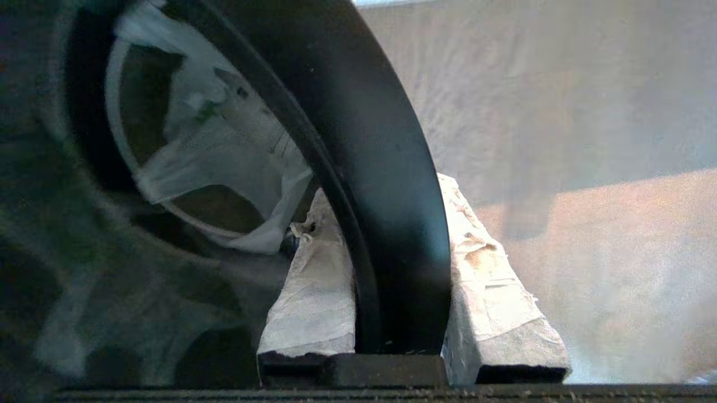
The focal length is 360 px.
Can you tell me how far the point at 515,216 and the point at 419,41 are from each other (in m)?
0.393

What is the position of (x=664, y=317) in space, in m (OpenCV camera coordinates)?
(0.794, 0.300, 0.934)

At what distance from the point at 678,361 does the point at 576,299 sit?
0.487 metres

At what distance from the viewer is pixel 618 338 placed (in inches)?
36.99

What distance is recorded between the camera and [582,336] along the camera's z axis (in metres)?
0.913

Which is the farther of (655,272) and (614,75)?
(655,272)

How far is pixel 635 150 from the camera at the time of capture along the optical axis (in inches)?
28.55

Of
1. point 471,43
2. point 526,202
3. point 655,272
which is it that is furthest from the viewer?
point 655,272

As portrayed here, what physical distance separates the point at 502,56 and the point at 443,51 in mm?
108

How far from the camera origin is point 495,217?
72.4cm

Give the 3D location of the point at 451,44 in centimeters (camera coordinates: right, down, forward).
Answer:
(15.0, -25.8, 58.8)

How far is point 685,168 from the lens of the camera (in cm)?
76.2

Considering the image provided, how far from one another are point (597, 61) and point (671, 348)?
86.4 cm

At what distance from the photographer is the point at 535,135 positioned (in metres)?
0.681

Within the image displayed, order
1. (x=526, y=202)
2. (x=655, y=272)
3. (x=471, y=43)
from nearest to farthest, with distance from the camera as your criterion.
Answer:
1. (x=471, y=43)
2. (x=526, y=202)
3. (x=655, y=272)

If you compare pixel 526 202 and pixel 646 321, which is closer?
pixel 526 202

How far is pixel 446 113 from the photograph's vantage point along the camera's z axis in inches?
24.79

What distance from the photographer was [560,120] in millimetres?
681

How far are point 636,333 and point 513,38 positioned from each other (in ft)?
2.782

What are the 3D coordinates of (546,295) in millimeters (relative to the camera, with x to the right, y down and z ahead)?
(437, 217, 841)

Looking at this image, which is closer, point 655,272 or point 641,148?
point 641,148

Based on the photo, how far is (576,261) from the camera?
808 mm

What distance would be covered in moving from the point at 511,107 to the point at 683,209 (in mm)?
515
